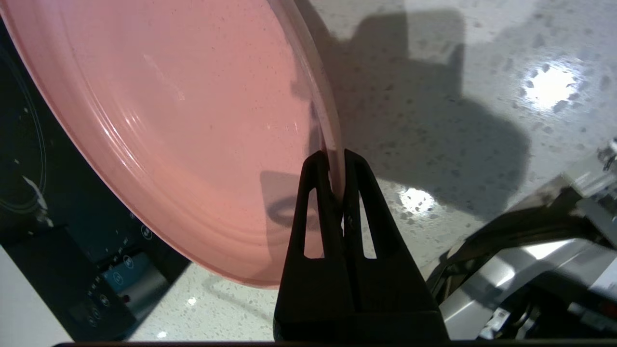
**Question:** What's the depth of the spot at (x=367, y=124) in this frame, in m? A rough figure will do. Reply in plain English.
**Answer:** Estimated at 0.15 m.

**Question:** What's the depth of the black cooktop @ (x=58, y=232) in this frame, in m? A rough figure will do. Reply in plain English.
**Answer:** Estimated at 0.31 m.

**Question:** What's the depth of the spot at (x=391, y=148) in this frame, in m? A rough figure will do. Reply in plain English.
**Answer:** Estimated at 0.15 m.

